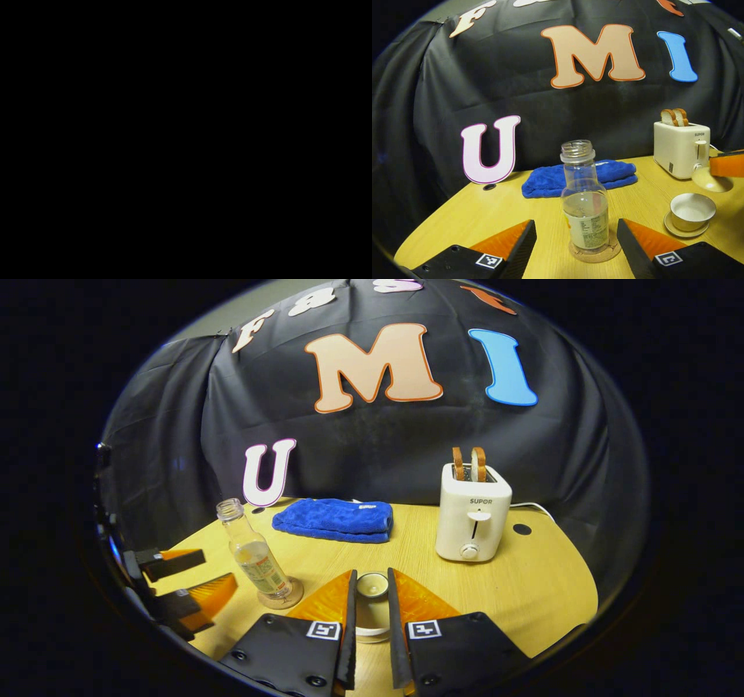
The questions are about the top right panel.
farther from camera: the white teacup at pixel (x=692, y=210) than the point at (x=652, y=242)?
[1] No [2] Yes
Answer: 2
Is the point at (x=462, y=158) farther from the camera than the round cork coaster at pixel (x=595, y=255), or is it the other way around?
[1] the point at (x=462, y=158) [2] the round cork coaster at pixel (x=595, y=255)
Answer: 1
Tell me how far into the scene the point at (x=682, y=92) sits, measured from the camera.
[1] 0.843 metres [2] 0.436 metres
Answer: 2
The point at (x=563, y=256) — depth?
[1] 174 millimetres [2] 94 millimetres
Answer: 1
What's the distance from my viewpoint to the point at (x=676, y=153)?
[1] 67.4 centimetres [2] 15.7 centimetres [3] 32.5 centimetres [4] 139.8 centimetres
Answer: 3
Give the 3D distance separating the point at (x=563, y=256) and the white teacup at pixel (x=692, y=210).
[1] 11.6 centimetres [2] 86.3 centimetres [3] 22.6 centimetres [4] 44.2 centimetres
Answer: 3
